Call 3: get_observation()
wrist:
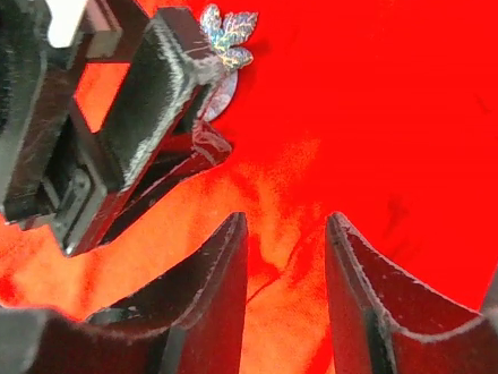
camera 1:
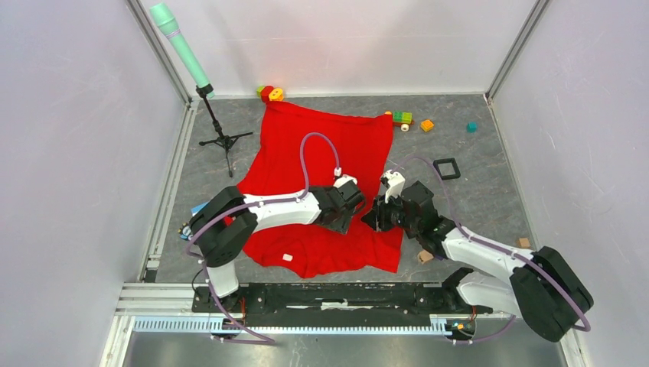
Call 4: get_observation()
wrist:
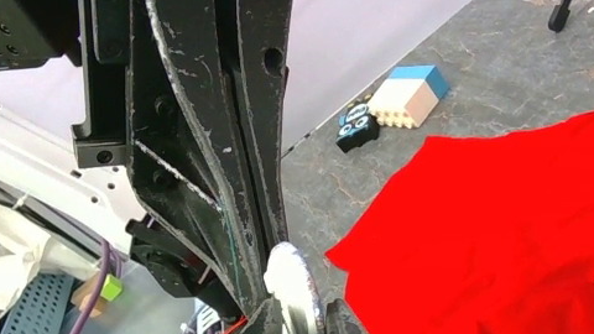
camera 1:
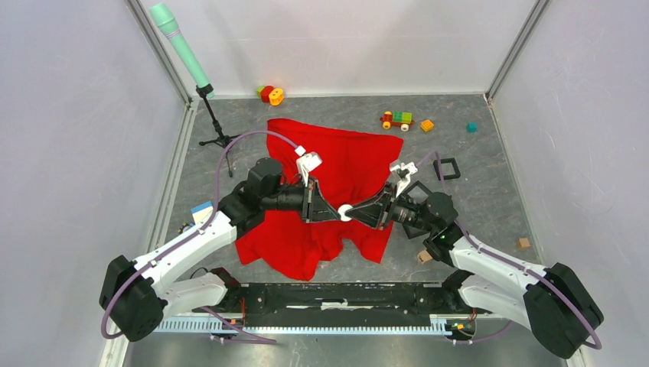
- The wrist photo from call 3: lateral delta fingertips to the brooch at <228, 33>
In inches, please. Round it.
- Around 1 in left.
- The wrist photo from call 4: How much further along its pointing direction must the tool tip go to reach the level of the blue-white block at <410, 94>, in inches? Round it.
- Approx. 15 in.
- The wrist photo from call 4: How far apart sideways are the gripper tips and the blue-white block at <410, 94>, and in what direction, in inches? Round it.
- About 4 in right, I think.
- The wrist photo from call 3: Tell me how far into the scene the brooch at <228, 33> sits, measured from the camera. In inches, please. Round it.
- It's 9 in away.
